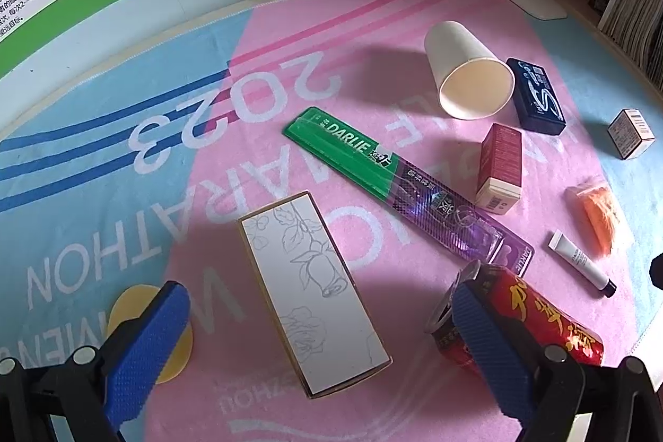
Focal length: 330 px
**Question:** Tell me the width of the white flower-print box located at <315, 292> in the real world. (Unit: cm) Digits only.
**Answer:** 4.6

**Question:** What's the depth to the green-purple Darlie pack in cm? Digits only.
**Answer:** 24.6

**Question:** Which one is more distant from the lens: the yellow disc or the white flower-print box located at <315, 292>?
**Answer:** yellow disc

**Question:** How far away from the viewer does the red can sit in cm? Digits only.
**Answer:** 13.7

**Question:** The dark blue box located at <538, 96> or the red box located at <501, 165>, which one's closer?
**Answer:** red box

